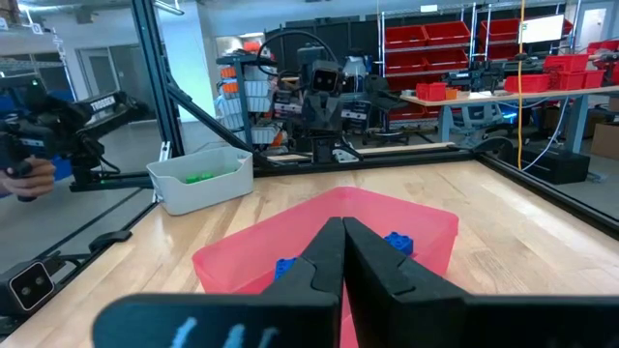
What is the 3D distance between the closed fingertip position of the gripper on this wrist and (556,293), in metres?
0.338

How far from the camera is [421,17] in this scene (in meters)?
4.086

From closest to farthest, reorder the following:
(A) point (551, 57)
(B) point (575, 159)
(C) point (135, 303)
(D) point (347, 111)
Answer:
1. (C) point (135, 303)
2. (D) point (347, 111)
3. (A) point (551, 57)
4. (B) point (575, 159)

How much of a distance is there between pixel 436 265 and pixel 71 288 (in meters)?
0.452

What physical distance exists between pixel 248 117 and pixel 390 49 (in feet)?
7.558

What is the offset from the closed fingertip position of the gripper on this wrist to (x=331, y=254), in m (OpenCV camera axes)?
(-0.006, 0.000, -0.034)

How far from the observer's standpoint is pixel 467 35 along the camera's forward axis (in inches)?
157.73

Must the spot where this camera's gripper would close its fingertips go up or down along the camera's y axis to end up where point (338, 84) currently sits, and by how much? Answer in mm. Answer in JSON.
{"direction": "up", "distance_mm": 185}

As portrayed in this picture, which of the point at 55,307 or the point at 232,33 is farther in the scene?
the point at 232,33

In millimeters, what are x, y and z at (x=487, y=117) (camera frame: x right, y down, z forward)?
(1879, -625, 3307)

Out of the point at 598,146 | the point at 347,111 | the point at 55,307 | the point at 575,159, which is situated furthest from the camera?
the point at 598,146

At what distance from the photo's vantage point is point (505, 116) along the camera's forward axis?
340.9 cm

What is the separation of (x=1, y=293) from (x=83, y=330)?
10.5cm

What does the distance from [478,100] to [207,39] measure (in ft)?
11.876

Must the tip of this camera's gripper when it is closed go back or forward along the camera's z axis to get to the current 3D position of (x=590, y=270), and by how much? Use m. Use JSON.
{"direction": "forward", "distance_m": 0.239}

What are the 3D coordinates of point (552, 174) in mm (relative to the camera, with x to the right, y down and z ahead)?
(2050, -15, 2631)

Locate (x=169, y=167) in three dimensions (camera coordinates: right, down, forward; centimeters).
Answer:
(-30.3, -1.8, 67.0)

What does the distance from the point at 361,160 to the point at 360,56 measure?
3.708m

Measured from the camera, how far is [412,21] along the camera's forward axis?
13.449 ft

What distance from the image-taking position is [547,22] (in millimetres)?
3229

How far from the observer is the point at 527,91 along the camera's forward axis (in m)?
2.335

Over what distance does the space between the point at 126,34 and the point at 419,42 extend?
12.603 feet

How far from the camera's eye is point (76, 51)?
13.179 feet

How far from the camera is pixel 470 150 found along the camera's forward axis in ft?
2.447

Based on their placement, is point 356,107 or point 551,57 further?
point 551,57

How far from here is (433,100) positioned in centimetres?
239.4
